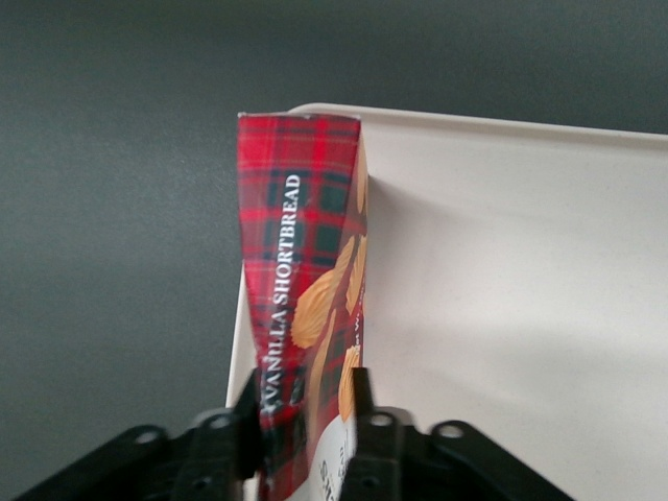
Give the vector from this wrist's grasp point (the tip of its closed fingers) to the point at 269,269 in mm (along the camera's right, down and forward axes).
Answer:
(-9, -48, -37)

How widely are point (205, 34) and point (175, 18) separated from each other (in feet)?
0.07

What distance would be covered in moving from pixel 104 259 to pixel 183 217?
55 millimetres

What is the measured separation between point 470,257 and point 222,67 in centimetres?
18.2

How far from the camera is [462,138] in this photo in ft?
0.74

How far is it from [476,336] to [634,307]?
0.280ft

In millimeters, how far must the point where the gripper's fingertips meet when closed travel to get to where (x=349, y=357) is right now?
24

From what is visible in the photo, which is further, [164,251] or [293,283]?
[164,251]

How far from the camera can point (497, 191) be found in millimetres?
224

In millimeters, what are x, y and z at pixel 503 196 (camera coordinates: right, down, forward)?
(92, -33, 224)

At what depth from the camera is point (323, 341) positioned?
0.14 meters

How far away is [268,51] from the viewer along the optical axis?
0.24 m

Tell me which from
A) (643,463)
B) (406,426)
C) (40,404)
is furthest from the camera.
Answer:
(40,404)

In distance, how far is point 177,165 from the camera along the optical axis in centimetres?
24.1

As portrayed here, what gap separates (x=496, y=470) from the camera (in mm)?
93

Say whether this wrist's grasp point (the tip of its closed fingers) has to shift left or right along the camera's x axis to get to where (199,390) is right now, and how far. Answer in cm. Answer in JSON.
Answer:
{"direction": "left", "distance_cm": 6.8}

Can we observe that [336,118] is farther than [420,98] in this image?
No

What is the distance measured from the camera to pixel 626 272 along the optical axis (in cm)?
21.8

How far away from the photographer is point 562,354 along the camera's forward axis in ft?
0.72

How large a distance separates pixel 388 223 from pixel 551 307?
0.328 feet

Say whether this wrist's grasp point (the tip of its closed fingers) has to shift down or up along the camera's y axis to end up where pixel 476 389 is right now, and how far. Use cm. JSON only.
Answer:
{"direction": "down", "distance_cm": 2.1}

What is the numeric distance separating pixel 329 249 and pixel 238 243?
119 mm

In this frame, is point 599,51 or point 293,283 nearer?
point 293,283

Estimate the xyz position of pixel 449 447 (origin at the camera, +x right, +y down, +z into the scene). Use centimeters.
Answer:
(2.8, 4.8, 10.2)

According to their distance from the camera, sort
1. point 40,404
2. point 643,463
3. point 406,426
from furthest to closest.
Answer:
point 40,404
point 643,463
point 406,426

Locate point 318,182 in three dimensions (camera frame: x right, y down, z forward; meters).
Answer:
(-0.006, -0.023, 0.128)

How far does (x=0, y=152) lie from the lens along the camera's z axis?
25.0 cm
